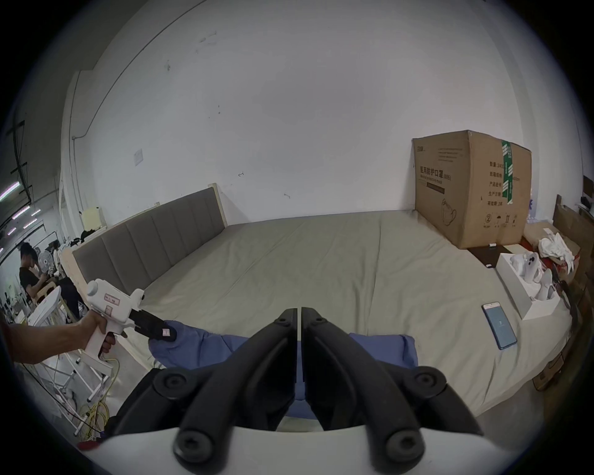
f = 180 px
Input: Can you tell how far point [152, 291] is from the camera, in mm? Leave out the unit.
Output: 625
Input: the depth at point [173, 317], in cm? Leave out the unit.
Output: 46.7
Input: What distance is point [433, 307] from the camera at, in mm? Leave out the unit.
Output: 354
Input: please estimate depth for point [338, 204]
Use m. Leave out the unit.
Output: 1.184
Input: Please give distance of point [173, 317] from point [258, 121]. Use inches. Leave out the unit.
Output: 48.9
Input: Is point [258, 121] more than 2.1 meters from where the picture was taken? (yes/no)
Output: no
